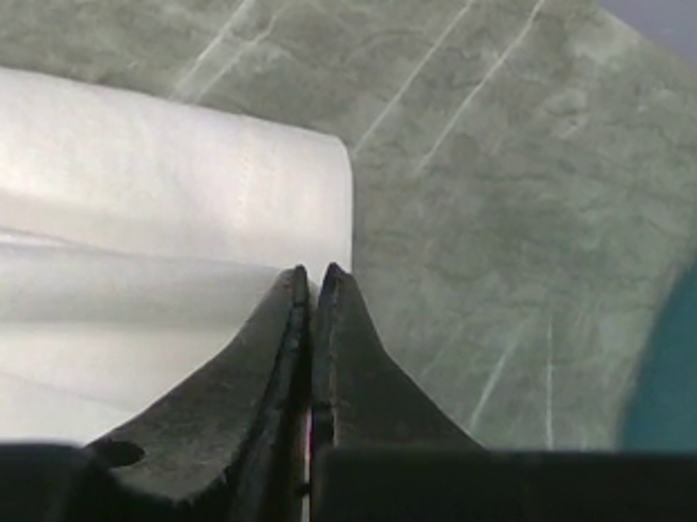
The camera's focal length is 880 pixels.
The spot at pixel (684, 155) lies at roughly 27.2 cm from the camera.
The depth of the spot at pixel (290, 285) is 13.8 cm.
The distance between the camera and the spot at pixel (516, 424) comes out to 24.2 cm.
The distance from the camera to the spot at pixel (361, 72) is 22.3 cm.
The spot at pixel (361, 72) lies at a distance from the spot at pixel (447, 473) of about 19.7 cm.
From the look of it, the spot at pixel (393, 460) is 3.5 cm from the camera.
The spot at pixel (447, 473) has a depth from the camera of 3.4 cm.
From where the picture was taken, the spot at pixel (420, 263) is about 22.9 cm away.
